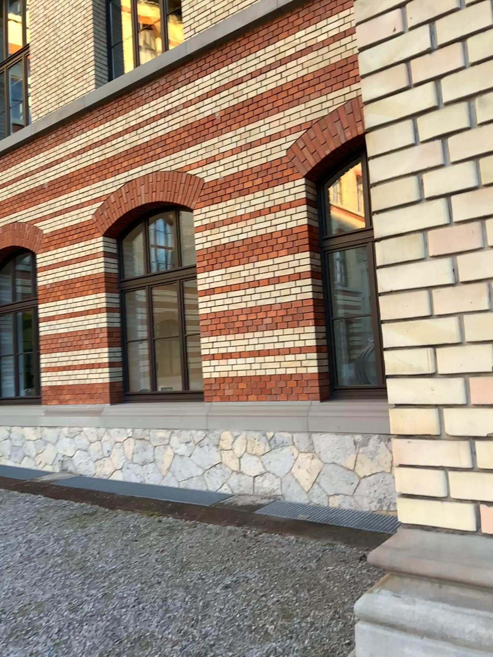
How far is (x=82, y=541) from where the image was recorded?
15.2ft

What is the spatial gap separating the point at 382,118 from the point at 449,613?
1.15m

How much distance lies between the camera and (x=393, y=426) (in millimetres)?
1318

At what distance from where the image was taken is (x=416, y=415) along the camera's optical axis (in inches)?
50.4

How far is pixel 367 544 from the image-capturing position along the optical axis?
4.14 m

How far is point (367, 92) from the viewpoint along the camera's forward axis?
4.58 ft

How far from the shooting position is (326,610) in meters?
3.19

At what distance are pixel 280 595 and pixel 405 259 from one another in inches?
111

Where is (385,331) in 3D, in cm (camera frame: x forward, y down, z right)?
(133, 2, 34)

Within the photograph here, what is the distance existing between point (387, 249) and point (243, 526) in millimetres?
3923

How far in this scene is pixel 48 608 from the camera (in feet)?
11.2

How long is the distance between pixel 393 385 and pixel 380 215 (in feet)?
1.39

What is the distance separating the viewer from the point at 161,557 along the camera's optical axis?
4191 mm

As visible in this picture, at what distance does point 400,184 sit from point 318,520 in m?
3.69

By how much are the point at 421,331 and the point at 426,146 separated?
437 millimetres

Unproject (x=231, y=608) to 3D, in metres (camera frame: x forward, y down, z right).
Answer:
(3.30, 1.74, -0.09)

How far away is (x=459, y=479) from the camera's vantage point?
1.23 m

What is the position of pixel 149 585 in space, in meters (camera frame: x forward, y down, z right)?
(3.70, 1.79, -0.66)
